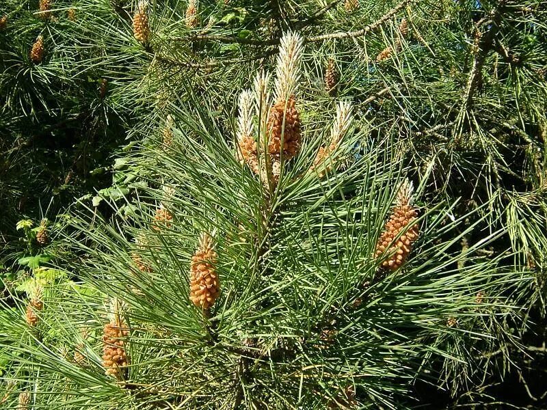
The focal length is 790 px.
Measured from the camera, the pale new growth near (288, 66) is 81 cm away.
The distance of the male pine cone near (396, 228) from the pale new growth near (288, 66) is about 21 cm.
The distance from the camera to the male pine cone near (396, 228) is 84 cm.
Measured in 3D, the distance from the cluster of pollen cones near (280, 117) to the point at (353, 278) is 19 cm.
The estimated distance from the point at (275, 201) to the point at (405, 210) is 14 cm.
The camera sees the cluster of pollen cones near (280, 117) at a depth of 81 cm.
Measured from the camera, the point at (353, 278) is 85 cm away.
